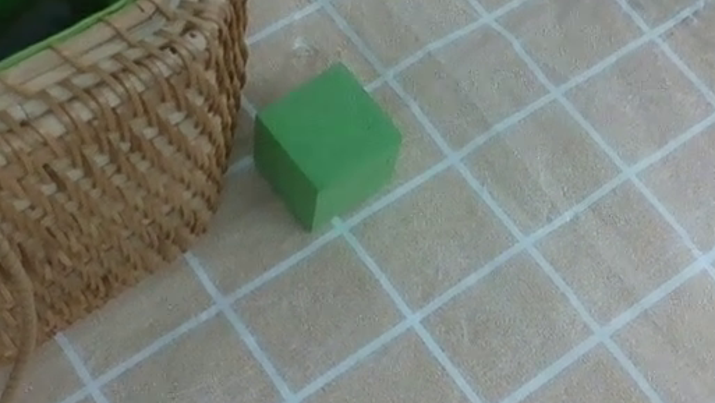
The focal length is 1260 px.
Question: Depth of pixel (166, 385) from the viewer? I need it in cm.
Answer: 39.2

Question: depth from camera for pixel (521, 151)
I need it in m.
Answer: 0.443

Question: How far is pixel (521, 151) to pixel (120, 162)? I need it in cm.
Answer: 16.7

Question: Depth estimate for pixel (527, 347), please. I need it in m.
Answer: 0.410

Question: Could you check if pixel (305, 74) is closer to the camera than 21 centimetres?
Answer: no

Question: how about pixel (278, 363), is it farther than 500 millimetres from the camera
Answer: no

